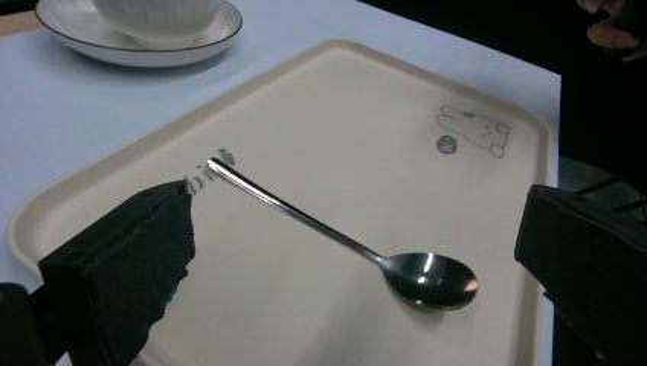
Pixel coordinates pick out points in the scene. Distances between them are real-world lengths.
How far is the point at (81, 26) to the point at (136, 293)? 370 mm
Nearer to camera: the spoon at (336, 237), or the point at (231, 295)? The point at (231, 295)
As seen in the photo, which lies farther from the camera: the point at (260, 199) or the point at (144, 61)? The point at (144, 61)
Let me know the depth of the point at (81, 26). 322 mm
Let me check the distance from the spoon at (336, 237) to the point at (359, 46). 286 mm
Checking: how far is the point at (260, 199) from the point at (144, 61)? 171 mm
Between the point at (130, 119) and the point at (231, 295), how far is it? 172 mm
